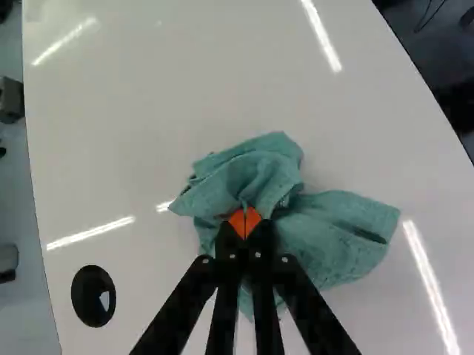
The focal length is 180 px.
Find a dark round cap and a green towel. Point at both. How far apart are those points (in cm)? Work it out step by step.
Dark round cap: at (93, 296), depth ≈ 24.6 cm
Green towel: at (255, 174), depth ≈ 16.6 cm
Gap across the image ≈ 28.2 cm
Depth gap = 24.6 − 16.6 = 8.0 cm
Straight-line distance = √(gap across the image² + depth gap²) = √(28.2² + 8.0²) = 29.3 cm
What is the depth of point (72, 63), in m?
0.30
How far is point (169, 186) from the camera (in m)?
0.24
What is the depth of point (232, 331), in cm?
8.4
